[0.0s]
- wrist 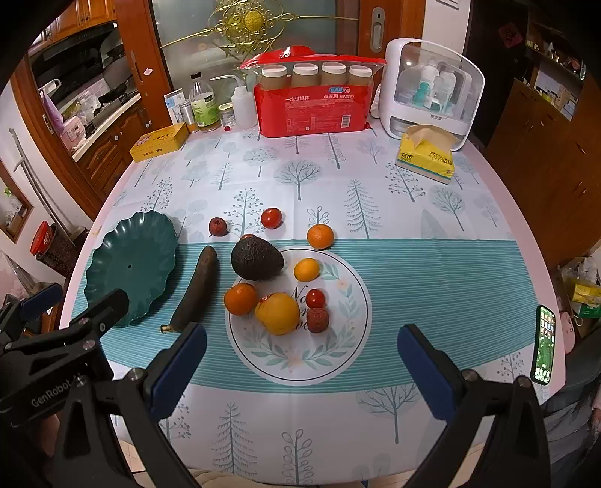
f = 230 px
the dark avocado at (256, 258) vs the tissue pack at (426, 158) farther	the tissue pack
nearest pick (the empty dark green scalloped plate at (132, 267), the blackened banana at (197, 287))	the blackened banana
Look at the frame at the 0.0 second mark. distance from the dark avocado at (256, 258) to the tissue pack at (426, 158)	40.0 centimetres
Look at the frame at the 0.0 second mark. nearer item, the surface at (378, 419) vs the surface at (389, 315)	the surface at (378, 419)
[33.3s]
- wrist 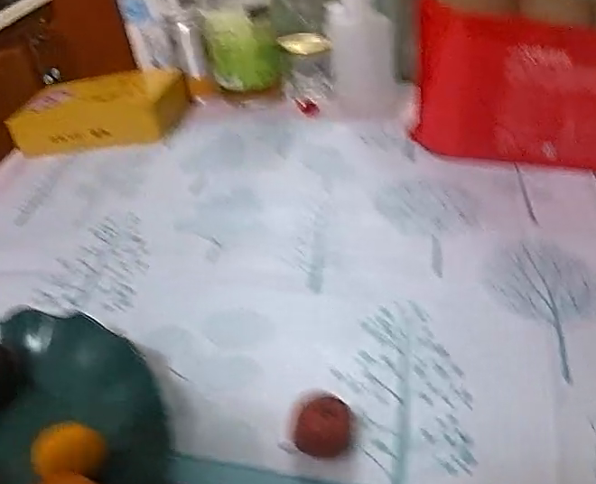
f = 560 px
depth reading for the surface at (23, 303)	36.5 centimetres
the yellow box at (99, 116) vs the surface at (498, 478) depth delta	29.0 centimetres
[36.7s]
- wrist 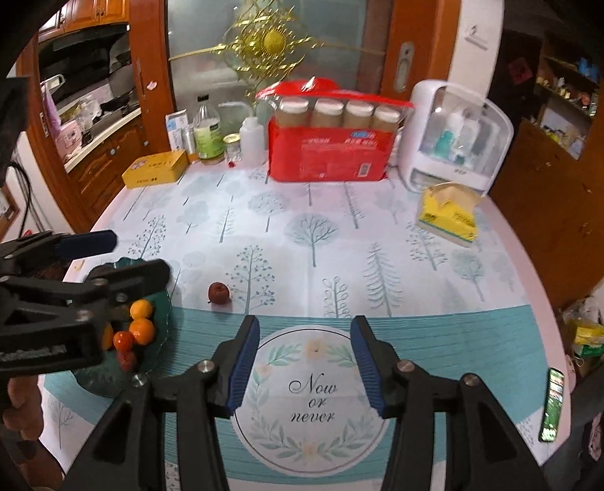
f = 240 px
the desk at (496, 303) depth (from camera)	32.2 centimetres
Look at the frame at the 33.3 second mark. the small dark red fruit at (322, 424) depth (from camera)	24.5 centimetres
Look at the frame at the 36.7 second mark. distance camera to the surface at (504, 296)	33.2 centimetres
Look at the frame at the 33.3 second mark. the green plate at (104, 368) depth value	28.6 centimetres
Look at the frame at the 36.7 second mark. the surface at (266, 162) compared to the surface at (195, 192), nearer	the surface at (195, 192)
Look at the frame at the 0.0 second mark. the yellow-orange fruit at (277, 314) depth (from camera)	25.7 centimetres
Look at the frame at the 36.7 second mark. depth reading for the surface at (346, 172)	50.8 centimetres
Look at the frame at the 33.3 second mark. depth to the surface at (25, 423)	27.3 centimetres
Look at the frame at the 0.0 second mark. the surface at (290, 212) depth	38.8 centimetres
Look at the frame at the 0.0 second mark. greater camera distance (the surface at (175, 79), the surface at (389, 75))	the surface at (175, 79)
